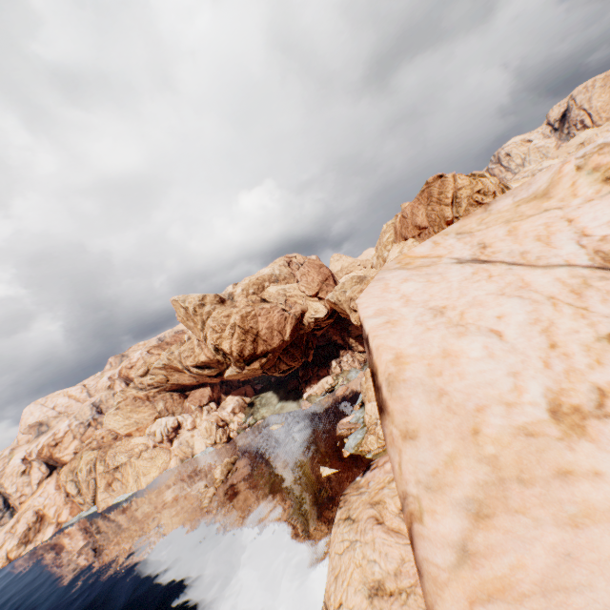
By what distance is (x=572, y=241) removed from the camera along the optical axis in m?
6.62

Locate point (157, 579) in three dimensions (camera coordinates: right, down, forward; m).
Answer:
(-22.50, 42.01, 46.59)

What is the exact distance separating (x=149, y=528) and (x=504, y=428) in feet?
271

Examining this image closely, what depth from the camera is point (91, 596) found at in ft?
167

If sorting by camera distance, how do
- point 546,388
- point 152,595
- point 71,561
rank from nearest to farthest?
point 546,388, point 152,595, point 71,561

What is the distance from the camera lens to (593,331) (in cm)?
485

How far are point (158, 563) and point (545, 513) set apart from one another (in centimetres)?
6753

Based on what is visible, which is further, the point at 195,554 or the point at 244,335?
the point at 244,335

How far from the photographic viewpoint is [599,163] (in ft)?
23.6

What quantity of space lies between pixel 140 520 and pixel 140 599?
2868 centimetres

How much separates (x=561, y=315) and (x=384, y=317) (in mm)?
2927

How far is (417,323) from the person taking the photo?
5.76m

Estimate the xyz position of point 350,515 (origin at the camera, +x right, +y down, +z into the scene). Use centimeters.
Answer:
(272, 1263, 1833)

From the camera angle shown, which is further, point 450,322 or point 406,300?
point 406,300

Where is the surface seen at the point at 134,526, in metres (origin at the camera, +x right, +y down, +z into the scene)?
(-37.65, 49.04, 67.50)

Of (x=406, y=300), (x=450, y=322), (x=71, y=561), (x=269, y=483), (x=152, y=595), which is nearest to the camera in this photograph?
(x=450, y=322)

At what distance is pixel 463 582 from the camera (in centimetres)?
337

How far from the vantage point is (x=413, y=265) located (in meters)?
7.70

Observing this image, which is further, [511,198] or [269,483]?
[269,483]

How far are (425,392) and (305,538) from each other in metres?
46.4

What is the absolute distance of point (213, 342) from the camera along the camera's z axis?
244 feet

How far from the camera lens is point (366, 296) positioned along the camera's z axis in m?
7.12

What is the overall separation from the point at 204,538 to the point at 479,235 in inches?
2483
